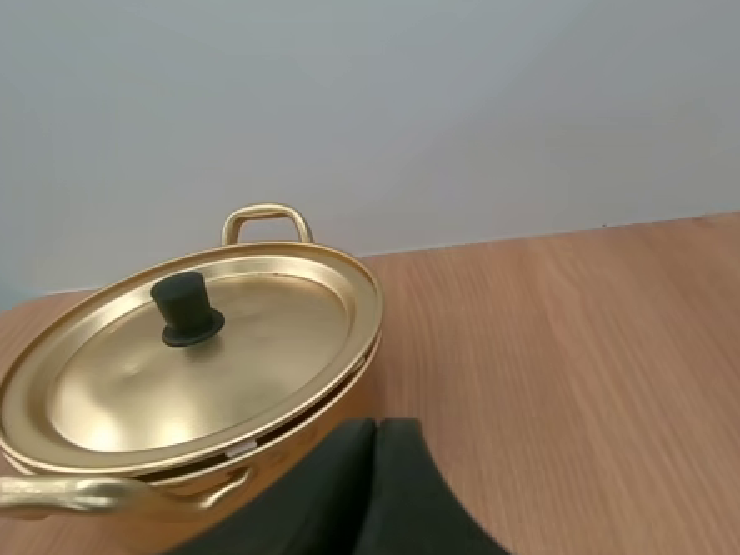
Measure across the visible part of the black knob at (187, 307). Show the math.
True size: about 3.0 cm
Endpoints: (179, 274), (197, 344)
Size in pixels = sqrt((197 - 179)^2 + (344 - 274)^2) = 72 px
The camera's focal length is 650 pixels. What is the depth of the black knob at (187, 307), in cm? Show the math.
Depth = focal length * true size / size in pixels = 650 * 3.0 / 72 = 27.1 cm
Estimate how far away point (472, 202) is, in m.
0.48
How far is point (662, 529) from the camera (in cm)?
26.2
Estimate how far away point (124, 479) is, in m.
0.21
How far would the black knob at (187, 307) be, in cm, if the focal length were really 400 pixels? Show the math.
Depth = focal length * true size / size in pixels = 400 * 3.0 / 72 = 16.7 cm
